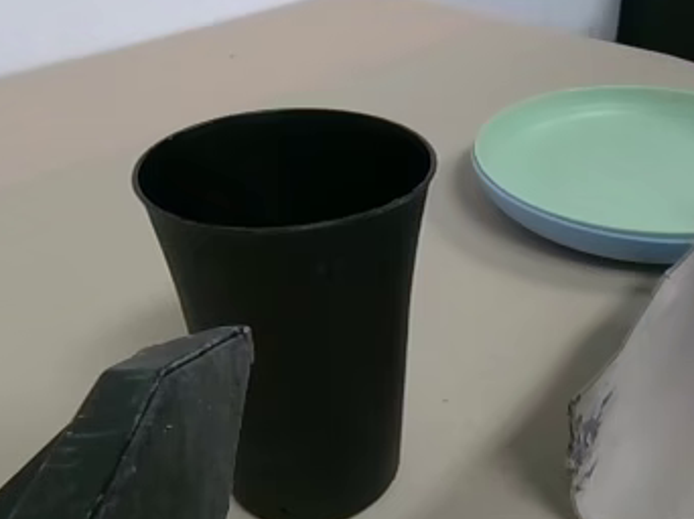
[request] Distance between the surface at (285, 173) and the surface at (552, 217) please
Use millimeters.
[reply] Best guess: 171 millimeters.
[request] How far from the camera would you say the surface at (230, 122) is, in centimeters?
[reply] Around 25.6 centimeters.
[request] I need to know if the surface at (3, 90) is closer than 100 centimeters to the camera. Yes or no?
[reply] yes
